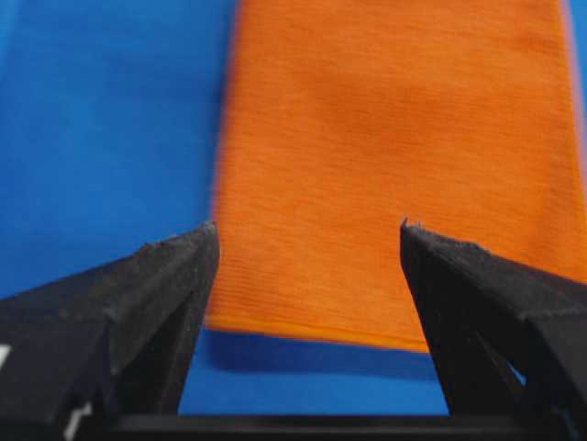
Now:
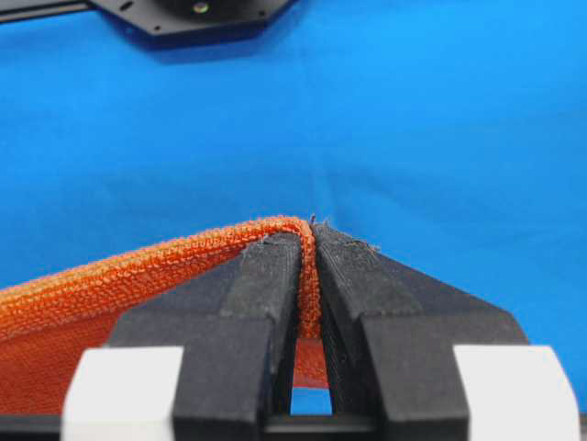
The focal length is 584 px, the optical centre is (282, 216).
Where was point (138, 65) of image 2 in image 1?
out of view
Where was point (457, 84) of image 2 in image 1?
out of view
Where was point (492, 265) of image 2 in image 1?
out of view
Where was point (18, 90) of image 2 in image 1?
out of view
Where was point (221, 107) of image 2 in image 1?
out of view
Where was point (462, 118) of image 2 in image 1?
out of view
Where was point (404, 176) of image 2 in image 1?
out of view
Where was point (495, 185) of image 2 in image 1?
out of view
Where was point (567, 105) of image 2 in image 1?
out of view
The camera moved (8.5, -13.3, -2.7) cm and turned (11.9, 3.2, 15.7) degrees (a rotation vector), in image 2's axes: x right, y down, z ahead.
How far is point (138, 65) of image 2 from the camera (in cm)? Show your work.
Match in image 1: out of view, so can't triangulate
Depth ≈ 43.4 cm
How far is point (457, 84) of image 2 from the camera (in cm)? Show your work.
Match in image 1: out of view, so can't triangulate
Depth ≈ 40.7 cm
